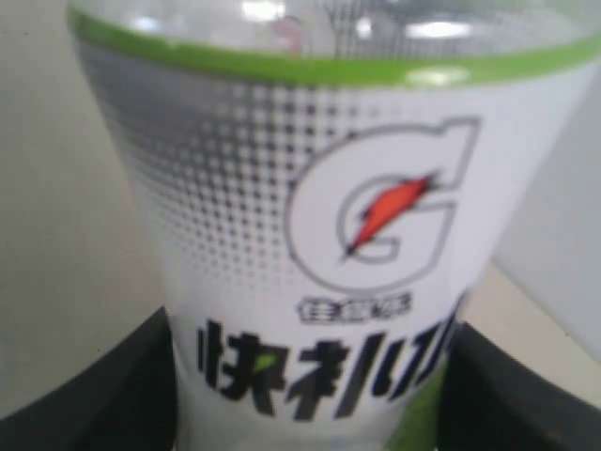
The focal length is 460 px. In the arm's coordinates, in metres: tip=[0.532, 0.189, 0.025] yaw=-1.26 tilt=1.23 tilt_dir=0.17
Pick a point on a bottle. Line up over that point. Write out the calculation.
Bottle: pixel (331, 157)
Going straight down, the gripper lands at: (227, 440)
Offset right in the image: about -0.028 m, ignoring height (the point only appears right of the landing spot because of the viewpoint)
Offset up in the image: about -0.024 m, ignoring height (the point only appears above the landing spot because of the viewpoint)
Image right, in the arm's axes = (cos(yaw), sin(yaw)) = (cos(-1.26), sin(-1.26)) = (0.306, -0.952)
Image up, in the arm's axes = (-sin(yaw), cos(yaw)) = (0.952, 0.306)
Move = offset right * image right + offset up * image up = -0.028 * (0.306, -0.952) + (-0.024) * (0.952, 0.306) = (-0.031, 0.019) m
Goal = tip + move = (0.532, 0.189) + (-0.031, 0.019) = (0.501, 0.208) m
Distance to move = sqrt((-0.031)^2 + 0.019^2) = 0.036 m
Lined up to begin with (within 0.02 m)? 0.036 >= 0.02, so no
